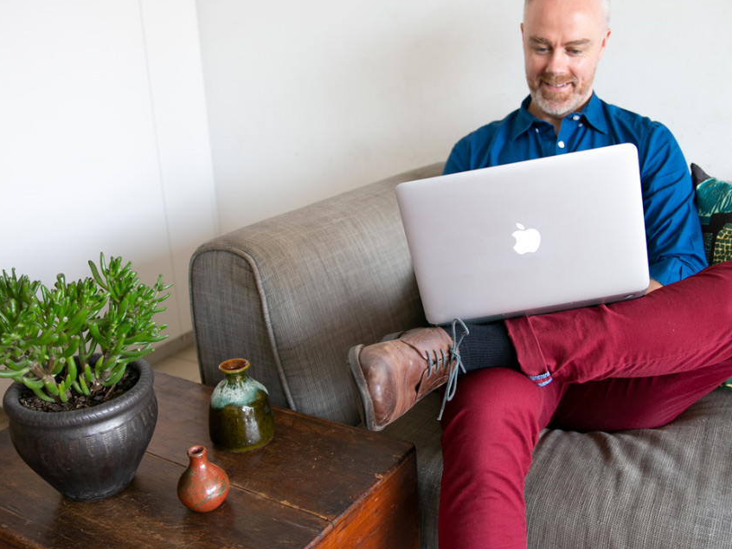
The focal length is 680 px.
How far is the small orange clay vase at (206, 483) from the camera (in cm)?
94.6
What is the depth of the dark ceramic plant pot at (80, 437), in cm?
91.5
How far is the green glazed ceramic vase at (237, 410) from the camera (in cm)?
111.0
